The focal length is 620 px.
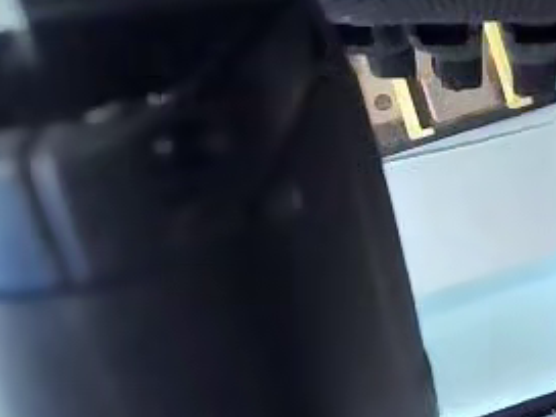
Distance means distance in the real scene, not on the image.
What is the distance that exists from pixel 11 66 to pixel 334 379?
4.0 cm

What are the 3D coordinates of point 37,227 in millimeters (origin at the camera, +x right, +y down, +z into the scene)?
(-17, 1, 54)

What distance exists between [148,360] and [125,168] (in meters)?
0.016

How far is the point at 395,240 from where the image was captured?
77 mm

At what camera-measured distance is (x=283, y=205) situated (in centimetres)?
5.7

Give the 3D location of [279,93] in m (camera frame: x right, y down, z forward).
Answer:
(0.000, -0.010, 0.056)

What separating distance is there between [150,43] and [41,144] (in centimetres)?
1.2

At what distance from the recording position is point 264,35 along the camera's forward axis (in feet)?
0.188

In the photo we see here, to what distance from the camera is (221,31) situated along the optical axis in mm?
57

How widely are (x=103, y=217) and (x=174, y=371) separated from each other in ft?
0.047

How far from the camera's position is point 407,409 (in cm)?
7.4

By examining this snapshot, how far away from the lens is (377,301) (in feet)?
0.222

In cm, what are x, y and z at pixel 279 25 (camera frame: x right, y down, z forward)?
(0.0, -1.7, 5.9)

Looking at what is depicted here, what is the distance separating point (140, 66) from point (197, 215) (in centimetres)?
1.3

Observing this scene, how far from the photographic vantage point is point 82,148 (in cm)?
5.1

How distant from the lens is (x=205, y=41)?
0.184 feet

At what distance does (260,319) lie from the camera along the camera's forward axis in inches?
2.26
